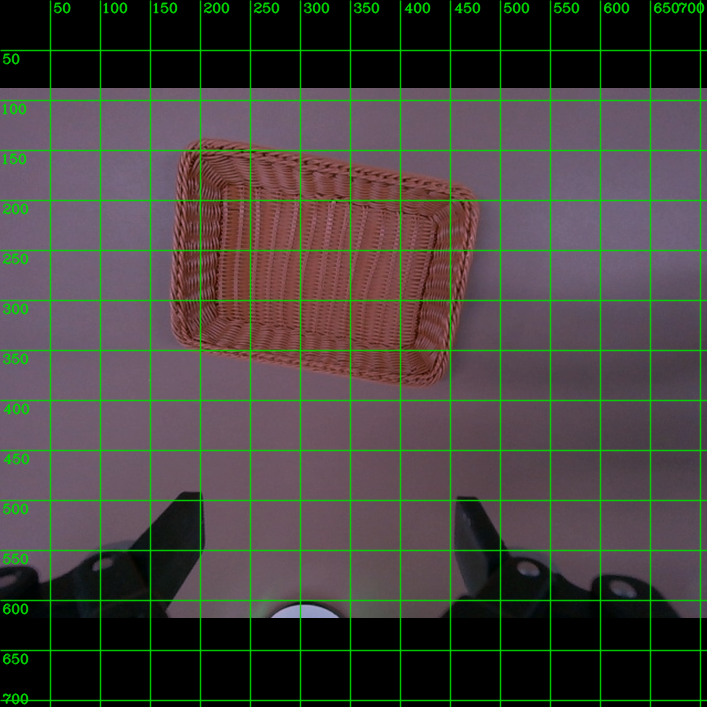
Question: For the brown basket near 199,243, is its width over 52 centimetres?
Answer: No

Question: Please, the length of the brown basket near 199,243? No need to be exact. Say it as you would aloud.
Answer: Thirty-five centimetres

